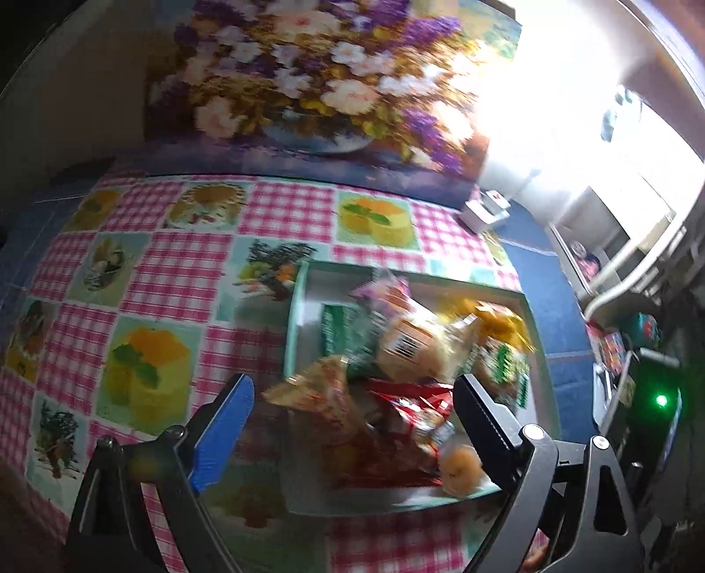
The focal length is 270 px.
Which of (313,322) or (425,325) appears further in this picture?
(313,322)

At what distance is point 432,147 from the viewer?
1.178 feet

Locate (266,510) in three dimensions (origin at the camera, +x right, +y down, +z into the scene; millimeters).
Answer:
(-69, 167, 162)

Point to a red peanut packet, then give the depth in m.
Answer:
[410,410], 0.164 m

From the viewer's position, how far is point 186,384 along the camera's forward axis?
0.20 metres

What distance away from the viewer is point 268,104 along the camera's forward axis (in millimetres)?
300

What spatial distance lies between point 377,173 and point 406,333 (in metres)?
0.30

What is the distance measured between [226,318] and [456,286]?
0.25m

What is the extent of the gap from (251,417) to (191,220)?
264 millimetres

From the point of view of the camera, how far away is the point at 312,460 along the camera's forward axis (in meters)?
0.19

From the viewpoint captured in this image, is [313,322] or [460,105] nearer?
[313,322]

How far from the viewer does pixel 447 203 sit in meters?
0.43

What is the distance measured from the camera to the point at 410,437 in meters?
0.15

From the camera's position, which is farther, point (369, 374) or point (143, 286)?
point (143, 286)

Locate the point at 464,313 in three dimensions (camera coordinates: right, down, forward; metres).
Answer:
(0.118, 0.011, 0.264)

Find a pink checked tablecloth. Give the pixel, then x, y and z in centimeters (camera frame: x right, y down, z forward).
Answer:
[176, 273], at (-19.8, -3.3, 26.0)

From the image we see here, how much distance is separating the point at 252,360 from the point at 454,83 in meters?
0.46

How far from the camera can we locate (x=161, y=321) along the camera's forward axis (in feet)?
0.75

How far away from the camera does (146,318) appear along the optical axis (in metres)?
0.23
